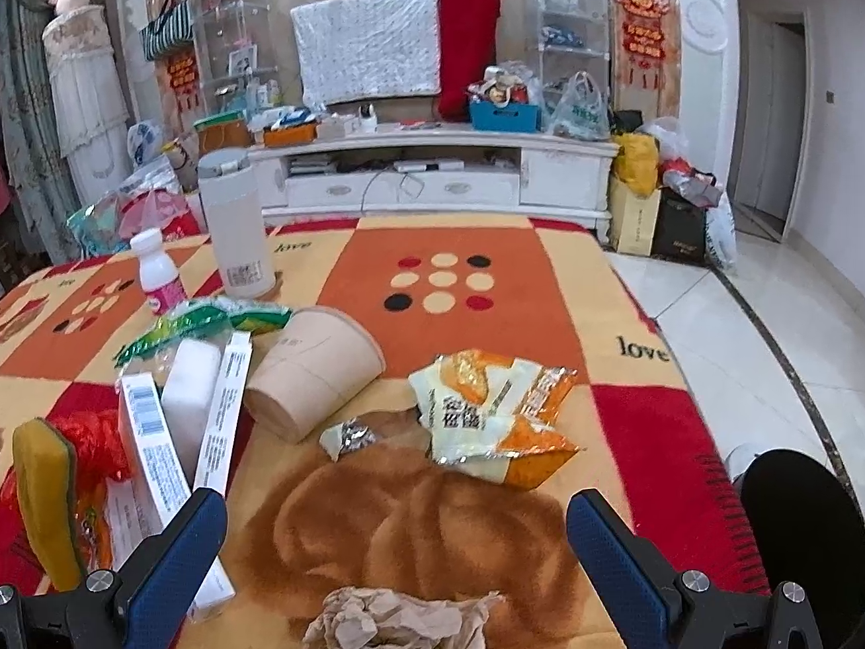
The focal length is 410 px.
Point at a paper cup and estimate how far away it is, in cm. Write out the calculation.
Pixel: (322, 360)
Opposite edges: (252, 416), (359, 325)
Apparent size = sqrt((359 - 252)^2 + (416 - 325)^2) = 140 px
Real size: about 10.2 cm
Distance = focal length * real size / apparent size = 410 * 10.2 / 140 = 29.9 cm
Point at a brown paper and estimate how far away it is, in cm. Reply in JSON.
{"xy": [370, 632], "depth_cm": 14.0}
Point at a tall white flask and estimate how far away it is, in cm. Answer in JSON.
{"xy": [230, 202], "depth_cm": 37.9}
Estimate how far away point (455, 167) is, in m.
1.64
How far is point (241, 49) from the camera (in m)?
1.54
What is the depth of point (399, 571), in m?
0.21
